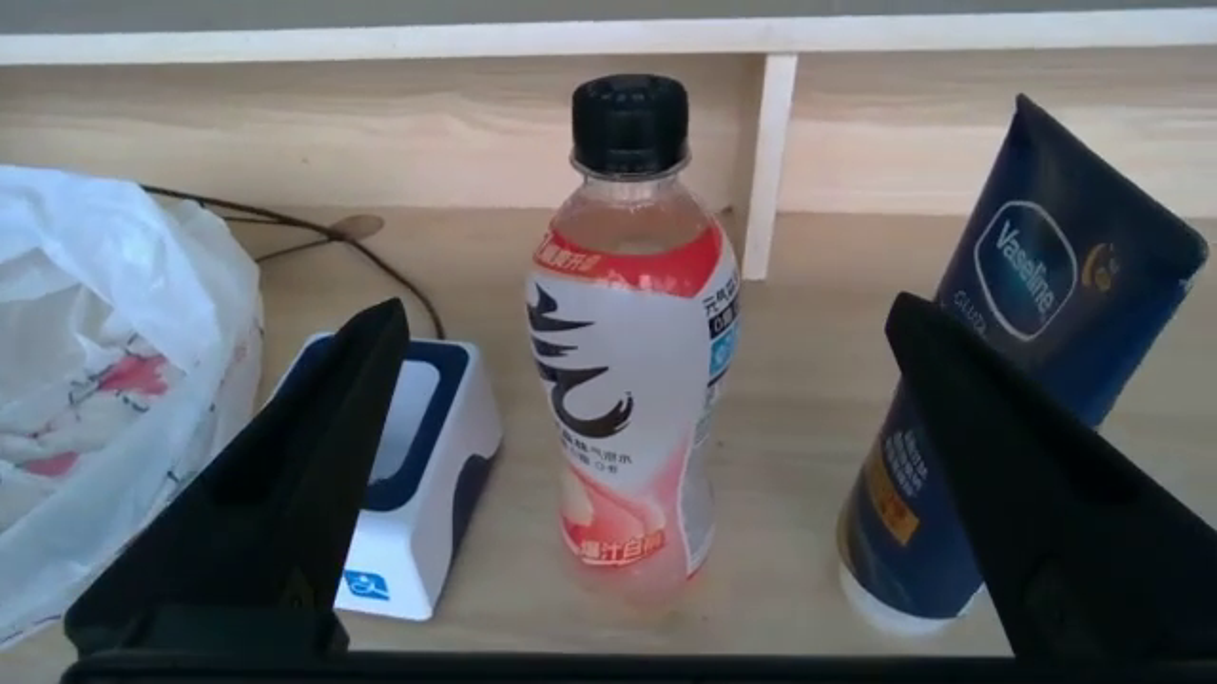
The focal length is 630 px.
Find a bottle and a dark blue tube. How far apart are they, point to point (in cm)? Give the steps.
Bottle: pixel (636, 276), depth ≈ 16.3 cm
Dark blue tube: pixel (1079, 259), depth ≈ 15.1 cm
Difference in the image plane ≈ 10.7 cm
Depth difference = 16.3 - 15.1 = 1.2 cm
Distance = sqrt(difference in the image plane^2 + depth difference^2) = sqrt(10.7^2 + 1.2^2) = 10.8 cm
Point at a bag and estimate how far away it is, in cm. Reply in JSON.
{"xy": [128, 272], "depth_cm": 40.6}
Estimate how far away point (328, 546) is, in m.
0.086
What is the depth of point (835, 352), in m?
0.397
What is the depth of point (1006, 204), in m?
0.183
